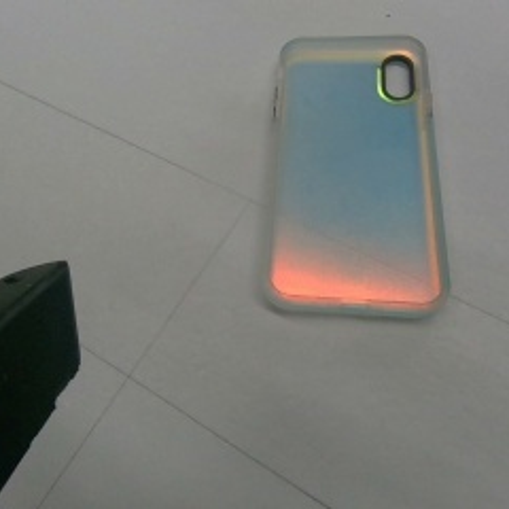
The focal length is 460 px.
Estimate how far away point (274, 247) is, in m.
0.203
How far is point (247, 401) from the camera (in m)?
0.177
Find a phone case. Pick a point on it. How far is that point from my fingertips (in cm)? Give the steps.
Where the fingertips would meet: at (296, 281), depth: about 11.2 cm
Phone case: at (359, 261), depth: about 19.7 cm
Ahead = object depth - fingertip depth = 19.7 - 11.2 = 8.5 cm
Right of the fingertips: about 3.4 cm
Down from the fingertips: about -0.3 cm
Total distance = sqrt(ahead^2 + right^2 + down^2) = sqrt(8.5^2 + 3.4^2 + (-0.3)^2) = 9.2 cm
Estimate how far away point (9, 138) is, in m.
0.240
